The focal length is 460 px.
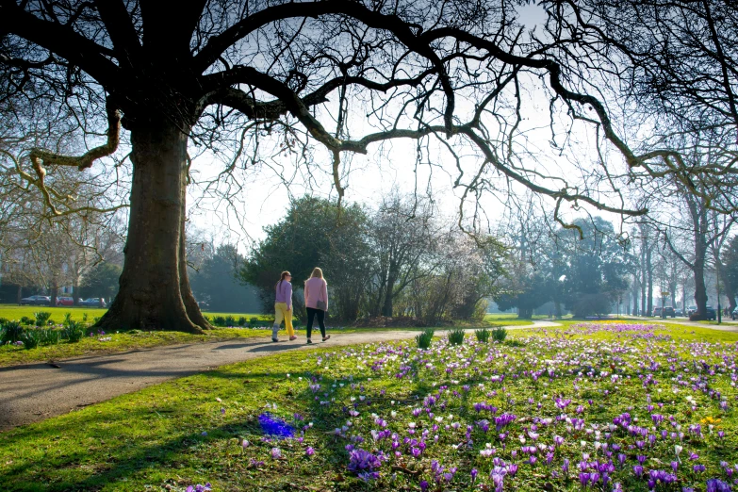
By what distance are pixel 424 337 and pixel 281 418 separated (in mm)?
5065

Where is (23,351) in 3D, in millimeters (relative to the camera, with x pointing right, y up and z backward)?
(-5515, -1676, -7258)

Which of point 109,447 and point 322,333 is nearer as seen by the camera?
point 109,447

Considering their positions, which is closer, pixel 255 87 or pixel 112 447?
pixel 112 447

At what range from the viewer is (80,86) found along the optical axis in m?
7.49

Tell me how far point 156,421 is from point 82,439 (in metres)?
0.55

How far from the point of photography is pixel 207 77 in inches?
373

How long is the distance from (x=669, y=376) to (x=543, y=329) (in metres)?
15.6

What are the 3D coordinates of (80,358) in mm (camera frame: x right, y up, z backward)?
(-4408, -1721, -6957)

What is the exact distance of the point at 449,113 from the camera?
7930 millimetres

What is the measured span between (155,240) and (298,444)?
315 inches

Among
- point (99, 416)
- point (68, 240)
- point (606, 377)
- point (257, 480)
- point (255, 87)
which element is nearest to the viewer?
point (257, 480)

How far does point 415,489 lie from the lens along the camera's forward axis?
109 inches

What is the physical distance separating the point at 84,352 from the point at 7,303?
59.4 meters

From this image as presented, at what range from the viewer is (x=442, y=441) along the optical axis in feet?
11.7

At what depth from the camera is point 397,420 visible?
13.1ft

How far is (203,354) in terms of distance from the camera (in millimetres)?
7891

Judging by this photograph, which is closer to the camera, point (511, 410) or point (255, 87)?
point (511, 410)

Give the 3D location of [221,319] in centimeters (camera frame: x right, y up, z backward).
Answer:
(-614, -305, -1902)

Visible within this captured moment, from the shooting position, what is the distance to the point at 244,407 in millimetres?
4219

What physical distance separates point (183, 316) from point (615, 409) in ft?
30.1

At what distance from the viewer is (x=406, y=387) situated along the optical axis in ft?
17.5

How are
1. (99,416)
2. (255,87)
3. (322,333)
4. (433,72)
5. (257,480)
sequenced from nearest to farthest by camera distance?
1. (257,480)
2. (99,416)
3. (433,72)
4. (255,87)
5. (322,333)
